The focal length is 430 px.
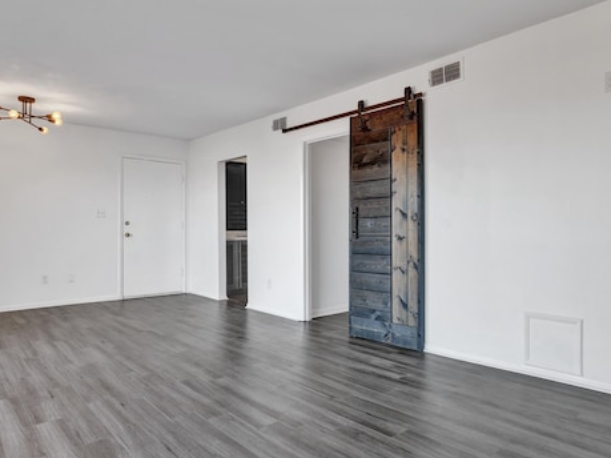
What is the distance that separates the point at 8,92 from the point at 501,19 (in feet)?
15.7

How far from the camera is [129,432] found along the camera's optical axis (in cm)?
231

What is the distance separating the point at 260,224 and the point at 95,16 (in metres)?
3.15

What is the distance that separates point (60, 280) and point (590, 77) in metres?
6.42

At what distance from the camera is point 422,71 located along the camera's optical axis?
12.5 feet

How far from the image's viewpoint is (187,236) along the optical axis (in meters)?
7.24

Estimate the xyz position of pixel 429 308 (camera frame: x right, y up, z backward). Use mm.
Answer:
(1093, -700, -3750)

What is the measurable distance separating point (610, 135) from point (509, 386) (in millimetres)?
1785

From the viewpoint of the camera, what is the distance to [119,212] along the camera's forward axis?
6560 millimetres

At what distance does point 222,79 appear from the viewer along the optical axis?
4213mm

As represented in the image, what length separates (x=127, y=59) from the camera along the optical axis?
146 inches

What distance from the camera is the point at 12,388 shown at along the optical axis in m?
2.97

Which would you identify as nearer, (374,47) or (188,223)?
(374,47)

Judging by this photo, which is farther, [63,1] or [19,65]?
[19,65]

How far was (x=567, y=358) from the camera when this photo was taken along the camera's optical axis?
291cm

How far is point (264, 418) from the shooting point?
2.46 meters

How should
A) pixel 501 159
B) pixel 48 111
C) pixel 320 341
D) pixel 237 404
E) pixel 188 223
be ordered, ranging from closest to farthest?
pixel 237 404
pixel 501 159
pixel 320 341
pixel 48 111
pixel 188 223

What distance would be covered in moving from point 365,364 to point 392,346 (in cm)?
61

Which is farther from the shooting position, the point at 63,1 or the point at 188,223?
the point at 188,223

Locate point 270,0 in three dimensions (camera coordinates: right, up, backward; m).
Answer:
(-0.22, 1.44, -2.76)

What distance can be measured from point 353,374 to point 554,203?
6.23ft

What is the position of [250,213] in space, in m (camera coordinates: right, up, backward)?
(-0.73, 0.20, -5.82)

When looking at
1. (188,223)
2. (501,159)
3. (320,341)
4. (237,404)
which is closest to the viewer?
(237,404)
